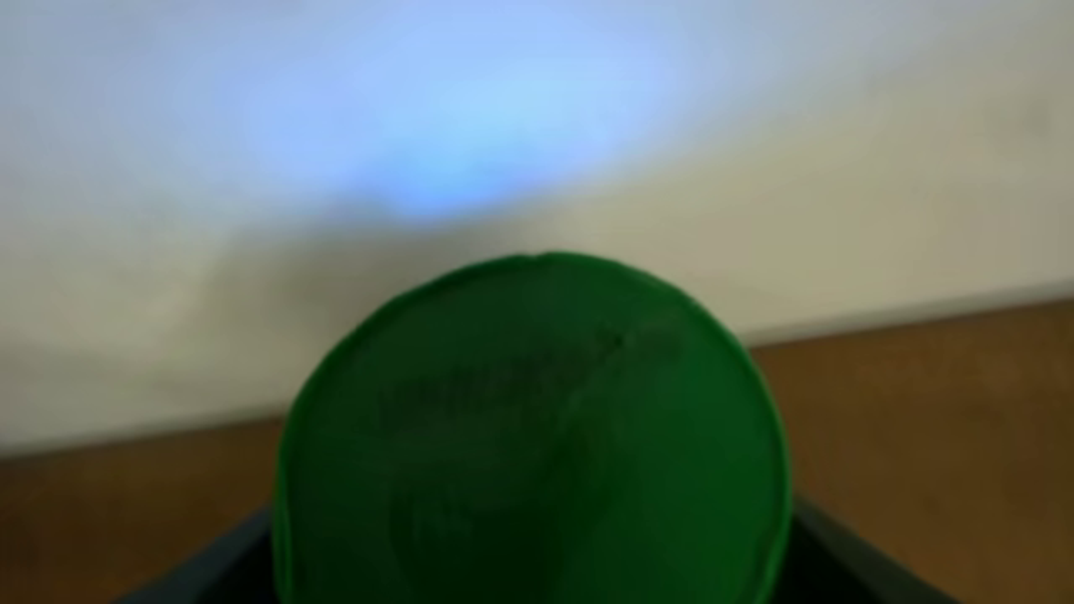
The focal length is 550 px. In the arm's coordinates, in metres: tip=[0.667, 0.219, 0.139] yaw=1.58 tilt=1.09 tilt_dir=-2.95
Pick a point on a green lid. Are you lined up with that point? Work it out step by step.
Green lid: pixel (534, 450)
Where the gripper would land if lowered vertically: (530, 500)
Error right in the image ~ 0.010 m
Error up in the image ~ -0.002 m
Image right, in the arm's axes = (cos(yaw), sin(yaw)) = (cos(1.58), sin(1.58)) = (-0.009, 1.000)
Image up, in the arm's axes = (-sin(yaw), cos(yaw)) = (-1.000, -0.009)
Move = error right * image right + error up * image up = 0.010 * (-0.009, 1.000) + (-0.002) * (-1.000, -0.009) = (0.002, 0.010) m
Target = tip + move = (0.667, 0.219) + (0.002, 0.010) = (0.669, 0.229) m
Length of the move = sqrt(0.002**2 + 0.010**2) = 0.010 m
Lined up (within 0.02 m)? 0.010 < 0.02, so yes
